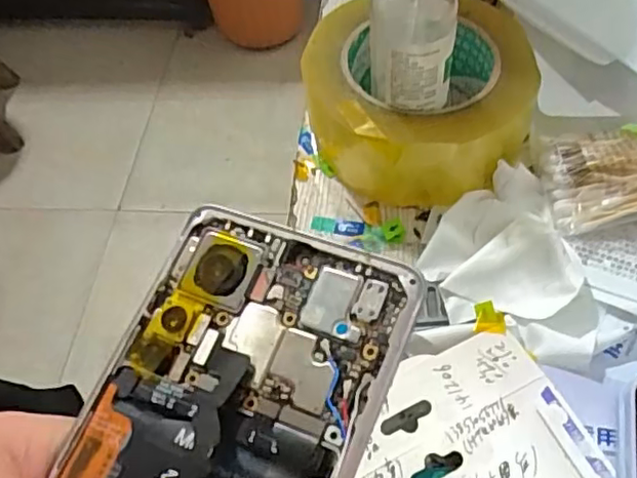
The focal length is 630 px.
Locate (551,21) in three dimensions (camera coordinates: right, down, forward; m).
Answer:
(0.133, -0.123, 0.346)

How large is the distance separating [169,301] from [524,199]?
19.4 centimetres

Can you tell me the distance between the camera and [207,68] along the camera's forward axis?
162.3 centimetres

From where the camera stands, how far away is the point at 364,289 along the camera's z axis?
166 millimetres

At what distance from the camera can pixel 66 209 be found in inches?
53.32

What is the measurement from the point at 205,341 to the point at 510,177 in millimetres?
192

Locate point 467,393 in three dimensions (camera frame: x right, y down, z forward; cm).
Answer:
(6.1, 6.3, 24.9)

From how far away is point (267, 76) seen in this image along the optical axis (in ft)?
5.306

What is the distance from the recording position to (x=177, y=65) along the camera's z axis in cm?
164.3

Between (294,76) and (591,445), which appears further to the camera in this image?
(294,76)

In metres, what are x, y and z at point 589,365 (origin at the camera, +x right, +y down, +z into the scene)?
(0.115, 0.054, 0.253)

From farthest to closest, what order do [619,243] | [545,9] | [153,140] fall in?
[153,140] → [545,9] → [619,243]

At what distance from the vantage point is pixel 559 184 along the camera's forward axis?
304 mm

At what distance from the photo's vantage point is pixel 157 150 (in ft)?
4.893

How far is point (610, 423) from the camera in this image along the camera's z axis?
0.239 meters

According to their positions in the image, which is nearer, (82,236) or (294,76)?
(82,236)

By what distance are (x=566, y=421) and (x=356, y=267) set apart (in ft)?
0.426

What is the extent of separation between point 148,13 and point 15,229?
2.185ft

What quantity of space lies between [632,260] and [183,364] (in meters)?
0.216

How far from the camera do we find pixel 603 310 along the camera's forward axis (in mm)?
268

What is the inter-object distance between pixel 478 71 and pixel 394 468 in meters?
0.226

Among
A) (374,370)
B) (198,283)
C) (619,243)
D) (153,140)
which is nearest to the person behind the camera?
(374,370)
